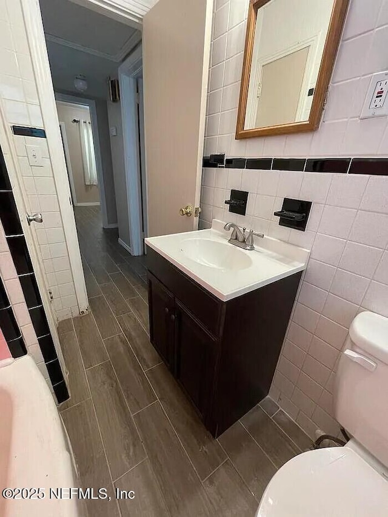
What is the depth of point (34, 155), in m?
1.293
